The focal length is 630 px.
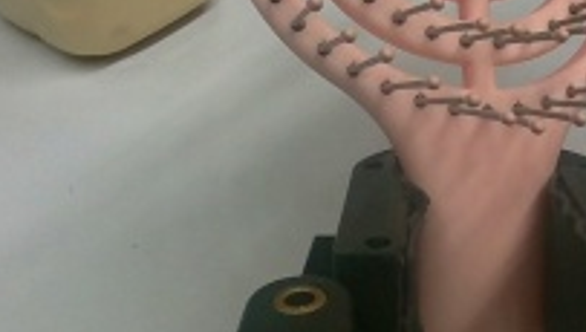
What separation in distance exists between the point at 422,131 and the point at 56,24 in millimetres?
223

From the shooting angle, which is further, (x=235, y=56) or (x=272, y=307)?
(x=235, y=56)

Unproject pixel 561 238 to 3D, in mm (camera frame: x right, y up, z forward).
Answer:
(37, -10, 81)

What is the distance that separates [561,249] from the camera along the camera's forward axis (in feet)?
0.27

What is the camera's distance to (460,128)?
0.267 ft

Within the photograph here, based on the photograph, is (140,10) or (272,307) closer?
(272,307)

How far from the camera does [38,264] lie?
218 millimetres

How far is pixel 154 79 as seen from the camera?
28.0 centimetres

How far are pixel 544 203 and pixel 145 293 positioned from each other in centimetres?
14.9

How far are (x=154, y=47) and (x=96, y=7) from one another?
36mm

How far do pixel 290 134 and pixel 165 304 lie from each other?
8.3cm

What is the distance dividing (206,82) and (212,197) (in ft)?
0.21

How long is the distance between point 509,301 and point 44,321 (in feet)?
0.52

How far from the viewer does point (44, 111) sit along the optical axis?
0.27 metres

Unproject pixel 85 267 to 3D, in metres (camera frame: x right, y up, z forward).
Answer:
(-0.065, -0.033, 0.216)

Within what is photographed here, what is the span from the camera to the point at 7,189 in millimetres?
242

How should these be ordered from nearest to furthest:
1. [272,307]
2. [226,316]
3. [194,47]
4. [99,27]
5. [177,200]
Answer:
[272,307], [226,316], [177,200], [99,27], [194,47]

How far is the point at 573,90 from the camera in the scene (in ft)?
0.28

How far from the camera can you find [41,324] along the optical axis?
0.20 metres

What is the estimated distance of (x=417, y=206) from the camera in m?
0.09

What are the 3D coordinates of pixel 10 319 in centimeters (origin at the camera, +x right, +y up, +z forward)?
(-8.3, -4.6, 20.5)

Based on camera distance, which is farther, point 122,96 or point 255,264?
point 122,96

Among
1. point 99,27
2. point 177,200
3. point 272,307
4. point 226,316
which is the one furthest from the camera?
point 99,27
